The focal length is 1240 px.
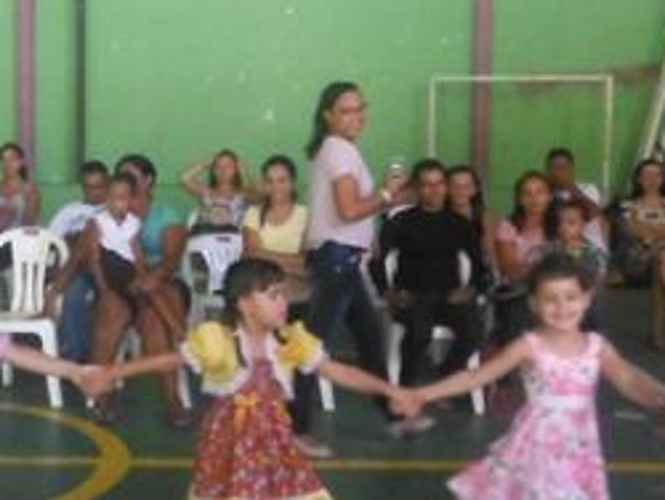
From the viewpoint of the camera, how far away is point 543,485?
3758 millimetres

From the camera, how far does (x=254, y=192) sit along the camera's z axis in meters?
8.11

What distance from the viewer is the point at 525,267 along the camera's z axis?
7.06 meters

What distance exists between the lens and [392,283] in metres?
6.74

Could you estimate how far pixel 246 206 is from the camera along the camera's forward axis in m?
7.92

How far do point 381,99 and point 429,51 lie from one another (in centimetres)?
66

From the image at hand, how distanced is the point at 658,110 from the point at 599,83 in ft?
2.00

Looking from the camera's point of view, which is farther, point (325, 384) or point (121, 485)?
point (325, 384)

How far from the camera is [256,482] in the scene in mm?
3741

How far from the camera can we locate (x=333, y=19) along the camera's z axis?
12146 millimetres

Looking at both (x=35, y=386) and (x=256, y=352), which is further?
(x=35, y=386)

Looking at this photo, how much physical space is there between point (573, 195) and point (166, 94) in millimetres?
5560

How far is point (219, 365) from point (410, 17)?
894 cm

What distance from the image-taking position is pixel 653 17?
1255cm

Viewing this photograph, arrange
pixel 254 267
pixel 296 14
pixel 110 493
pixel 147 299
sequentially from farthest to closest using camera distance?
pixel 296 14 > pixel 147 299 > pixel 110 493 > pixel 254 267

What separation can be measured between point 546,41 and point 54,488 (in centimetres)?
848

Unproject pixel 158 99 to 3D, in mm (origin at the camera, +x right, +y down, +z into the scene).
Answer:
(-1713, -1478, 12070)

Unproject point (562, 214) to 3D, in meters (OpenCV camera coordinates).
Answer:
(1.26, -0.20, 7.06)

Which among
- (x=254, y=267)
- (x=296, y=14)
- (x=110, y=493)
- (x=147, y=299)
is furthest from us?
(x=296, y=14)

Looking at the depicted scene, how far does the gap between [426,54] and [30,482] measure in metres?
7.90

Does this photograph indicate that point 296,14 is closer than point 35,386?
No

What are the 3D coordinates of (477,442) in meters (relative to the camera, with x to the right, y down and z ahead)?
(0.70, 0.94, 6.25)

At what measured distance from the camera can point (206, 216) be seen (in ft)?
25.5
